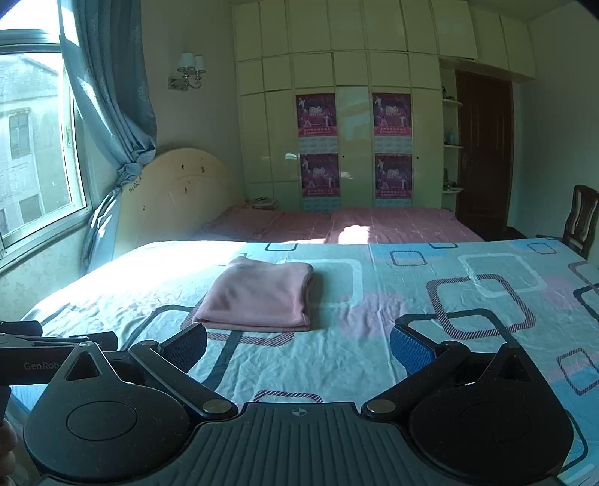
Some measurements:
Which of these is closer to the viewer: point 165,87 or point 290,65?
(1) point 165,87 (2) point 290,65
1
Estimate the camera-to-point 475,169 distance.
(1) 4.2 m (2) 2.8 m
2
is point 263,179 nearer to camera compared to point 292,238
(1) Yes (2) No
2
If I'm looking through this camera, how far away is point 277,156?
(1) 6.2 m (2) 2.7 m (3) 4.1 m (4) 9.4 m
2
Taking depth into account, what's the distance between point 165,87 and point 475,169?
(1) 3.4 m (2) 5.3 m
1
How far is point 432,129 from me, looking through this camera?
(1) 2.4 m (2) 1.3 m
1
